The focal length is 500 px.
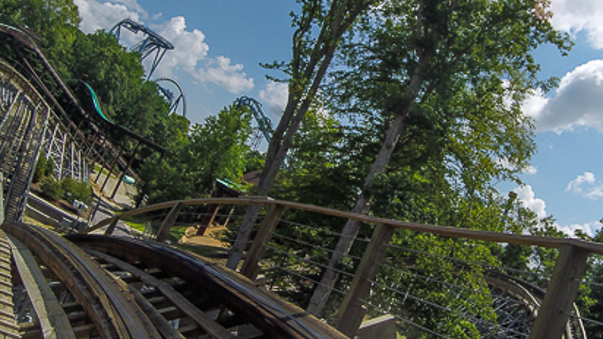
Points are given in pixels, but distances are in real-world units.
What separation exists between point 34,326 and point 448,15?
38.8ft

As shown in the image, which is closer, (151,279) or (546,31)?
(151,279)

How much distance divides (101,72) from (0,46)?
1601 cm

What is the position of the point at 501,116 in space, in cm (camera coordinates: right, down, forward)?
(664, -176, 1570)

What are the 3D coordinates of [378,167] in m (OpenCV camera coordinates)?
(2.02, -0.07, 12.81)

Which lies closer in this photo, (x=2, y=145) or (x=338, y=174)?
(x=338, y=174)

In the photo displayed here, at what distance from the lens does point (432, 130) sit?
13.4 meters

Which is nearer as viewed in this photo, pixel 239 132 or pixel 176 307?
pixel 176 307

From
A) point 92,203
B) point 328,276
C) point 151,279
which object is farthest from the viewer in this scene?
point 92,203

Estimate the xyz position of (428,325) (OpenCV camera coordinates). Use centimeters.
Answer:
(284, 344, 1109)

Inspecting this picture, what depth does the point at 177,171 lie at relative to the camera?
35.7 meters

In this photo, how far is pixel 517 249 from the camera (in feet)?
98.5

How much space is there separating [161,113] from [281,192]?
62.3 m

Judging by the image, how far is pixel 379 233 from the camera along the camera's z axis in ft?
13.8

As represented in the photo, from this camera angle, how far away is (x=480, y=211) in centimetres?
1536

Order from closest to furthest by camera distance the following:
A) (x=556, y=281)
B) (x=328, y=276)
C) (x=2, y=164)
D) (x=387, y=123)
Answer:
(x=556, y=281) < (x=328, y=276) < (x=387, y=123) < (x=2, y=164)

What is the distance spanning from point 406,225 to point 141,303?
9.44 ft

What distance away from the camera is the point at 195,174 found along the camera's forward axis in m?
35.3

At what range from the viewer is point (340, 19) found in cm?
1579

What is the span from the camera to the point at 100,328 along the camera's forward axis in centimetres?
434

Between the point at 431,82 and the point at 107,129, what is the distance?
4285 cm

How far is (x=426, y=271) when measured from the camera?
11487 mm

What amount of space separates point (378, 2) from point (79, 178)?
29092 mm
